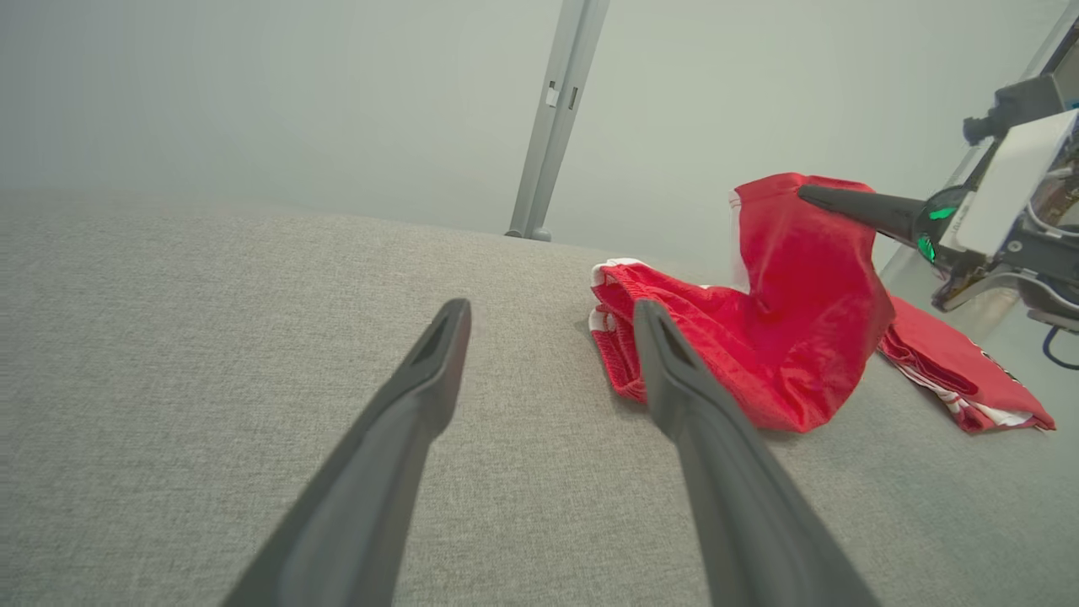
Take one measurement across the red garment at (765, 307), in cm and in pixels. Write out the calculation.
True span ≈ 19.2 cm
Endpoints: (596, 341), (882, 285)
Apparent span = √((882 − 596)² + (341 − 285)²) = 291 px
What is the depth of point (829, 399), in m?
0.28
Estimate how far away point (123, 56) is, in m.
0.51
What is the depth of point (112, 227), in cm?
29.1
